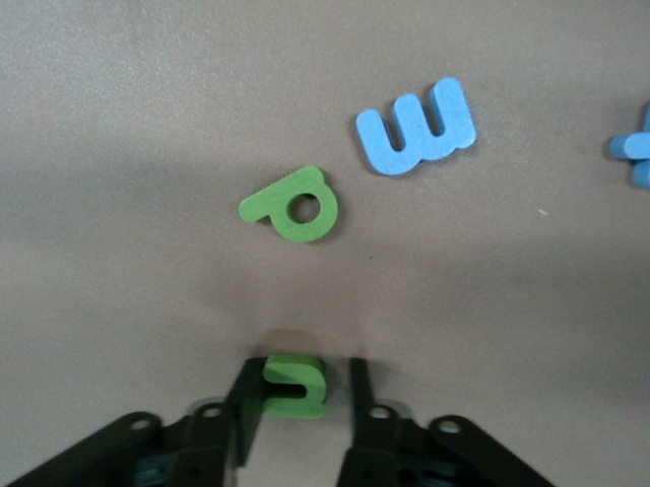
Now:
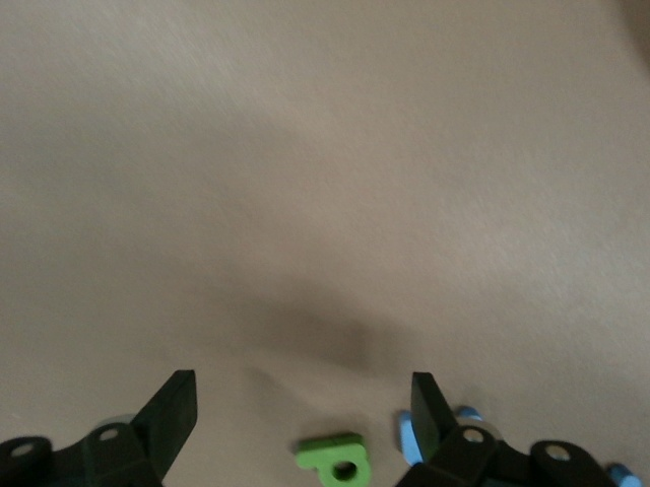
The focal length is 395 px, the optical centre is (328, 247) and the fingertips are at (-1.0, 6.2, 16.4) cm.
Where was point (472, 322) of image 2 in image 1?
out of view
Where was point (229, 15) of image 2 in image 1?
out of view
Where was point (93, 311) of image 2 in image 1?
out of view
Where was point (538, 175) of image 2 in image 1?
out of view
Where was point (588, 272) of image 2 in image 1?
out of view
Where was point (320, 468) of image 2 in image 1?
[274, 214]
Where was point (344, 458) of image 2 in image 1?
[301, 190]
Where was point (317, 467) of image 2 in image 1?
[269, 214]
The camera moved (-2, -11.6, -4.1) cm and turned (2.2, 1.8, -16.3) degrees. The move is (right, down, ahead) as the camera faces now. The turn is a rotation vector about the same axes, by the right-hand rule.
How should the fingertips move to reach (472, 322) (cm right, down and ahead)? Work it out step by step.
Same point in image 1: out of view, so can't triangulate
Depth ≈ 17.2 cm
Right of the camera = (x - centre x) * depth / focal length = (472 - 328) * 17.2 / 395 = 6.3 cm
Down from the camera = (y - centre y) * depth / focal length = (322 - 247) * 17.2 / 395 = 3.3 cm
Offset = (right, down, depth) - fingertips = (6.3, 3.3, 17.2) - (-1.0, 6.2, 16.4) = (7.3, -2.9, 0.8) cm
Between the fingers? no
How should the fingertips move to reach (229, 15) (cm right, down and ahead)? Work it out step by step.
Same point in image 1: out of view, so can't triangulate
Depth ≈ 15.8 cm
Right of the camera = (x - centre x) * depth / focal length = (229 - 328) * 15.8 / 395 = -4.0 cm
Down from the camera = (y - centre y) * depth / focal length = (15 - 247) * 15.8 / 395 = -9.3 cm
Offset = (right, down, depth) - fingertips = (-4.0, -9.3, 15.8) - (-1.0, 6.2, 16.4) = (-3.0, -15.5, -0.6) cm
Between the fingers? no
